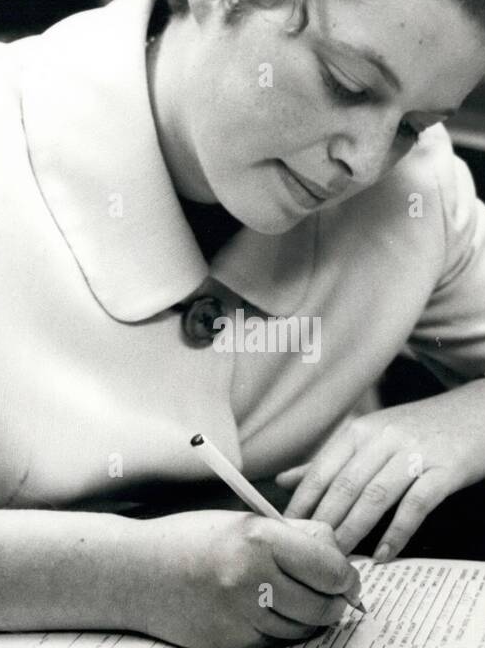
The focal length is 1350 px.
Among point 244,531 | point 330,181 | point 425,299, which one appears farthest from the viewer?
point 425,299

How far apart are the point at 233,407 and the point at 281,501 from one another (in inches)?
4.4

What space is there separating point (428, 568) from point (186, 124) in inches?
17.5

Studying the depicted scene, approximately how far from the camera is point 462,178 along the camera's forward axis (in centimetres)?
147

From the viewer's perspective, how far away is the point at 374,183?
4.45 ft

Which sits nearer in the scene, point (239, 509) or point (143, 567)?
point (143, 567)

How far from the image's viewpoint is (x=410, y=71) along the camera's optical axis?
108cm

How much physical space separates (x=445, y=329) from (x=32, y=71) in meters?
0.58

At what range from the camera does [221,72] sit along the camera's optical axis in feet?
3.84

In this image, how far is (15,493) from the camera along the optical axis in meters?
1.18

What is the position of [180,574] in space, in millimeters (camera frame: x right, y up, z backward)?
(-46, -184, -988)

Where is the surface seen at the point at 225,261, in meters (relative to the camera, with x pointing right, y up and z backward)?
(-0.02, 0.06, -1.27)

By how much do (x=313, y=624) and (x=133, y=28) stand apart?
1.81ft

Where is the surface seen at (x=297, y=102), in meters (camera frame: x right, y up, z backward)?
(0.05, 0.18, -1.12)

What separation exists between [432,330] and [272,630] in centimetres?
64

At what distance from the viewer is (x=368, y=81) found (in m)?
1.08

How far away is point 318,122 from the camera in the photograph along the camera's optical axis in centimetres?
112

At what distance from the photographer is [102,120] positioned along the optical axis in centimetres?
119

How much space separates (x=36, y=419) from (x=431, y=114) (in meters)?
0.43

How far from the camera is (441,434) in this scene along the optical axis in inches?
49.6

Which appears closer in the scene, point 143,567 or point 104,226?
point 143,567

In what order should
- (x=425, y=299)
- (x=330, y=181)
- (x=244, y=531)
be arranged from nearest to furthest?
(x=244, y=531) → (x=330, y=181) → (x=425, y=299)
